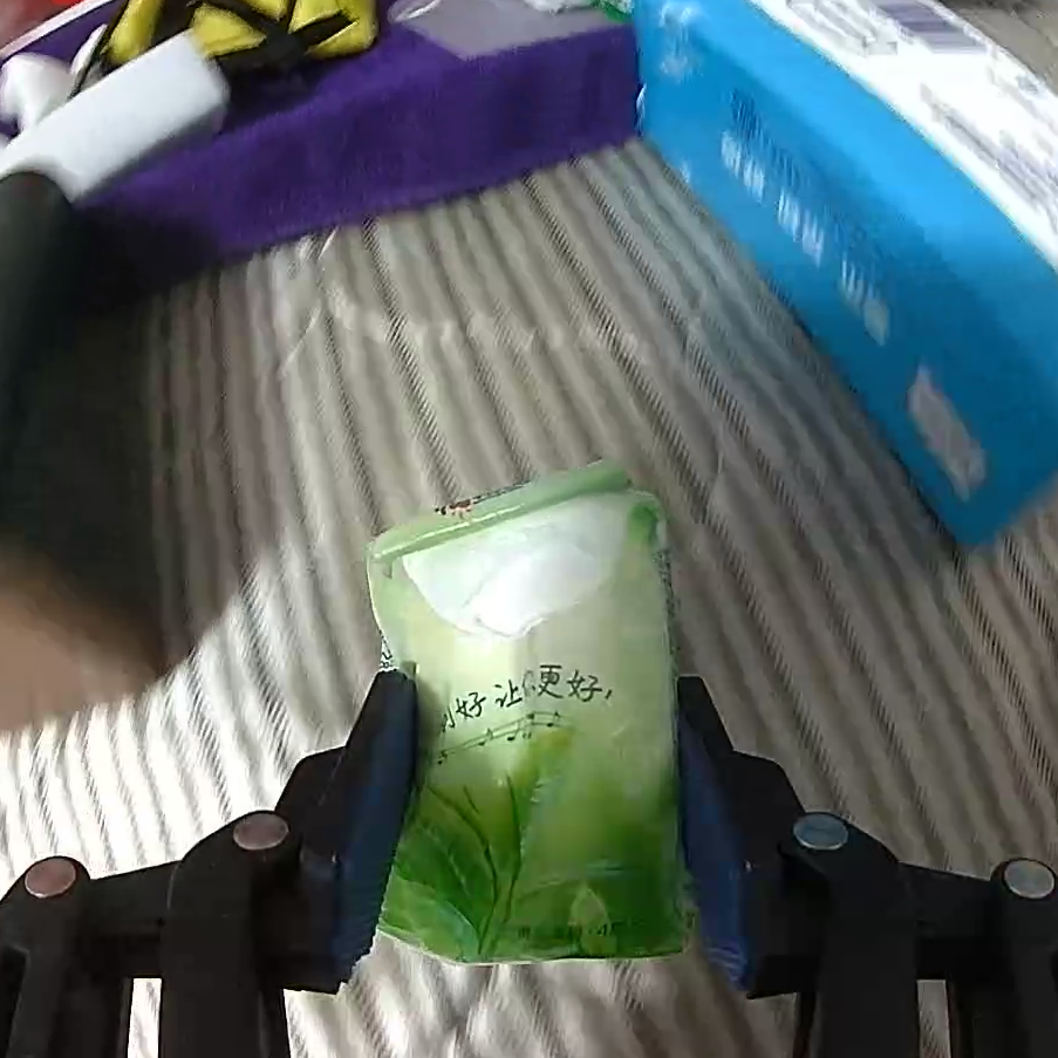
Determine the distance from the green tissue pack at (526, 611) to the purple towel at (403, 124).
5 inches

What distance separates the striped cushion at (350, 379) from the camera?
6 inches

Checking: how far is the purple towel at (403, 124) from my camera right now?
6 inches

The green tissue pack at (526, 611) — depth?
4 inches

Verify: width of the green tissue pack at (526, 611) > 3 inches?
no

